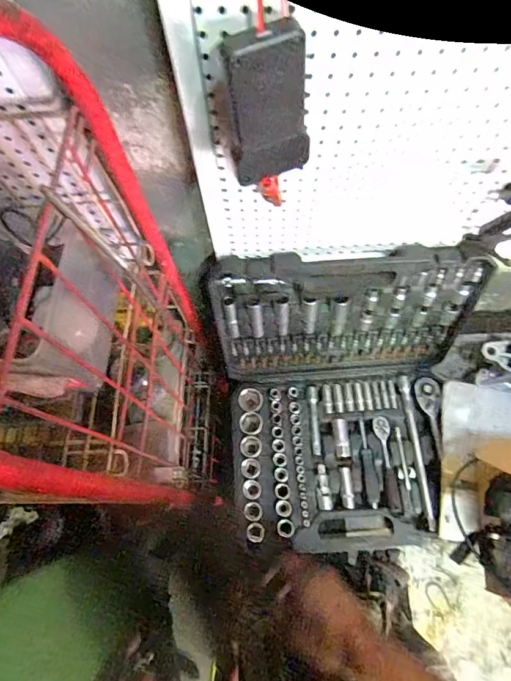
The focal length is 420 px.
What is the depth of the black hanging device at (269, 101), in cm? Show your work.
Edge pixels: (266, 22), (283, 173)
True span ≈ 11.7 cm
Apparent span = √((283 - 266)² + (173 - 22)²) = 152 px
Depth = focal length × true span / apparent span = 420 × 11.7 / 152 = 32.3 cm
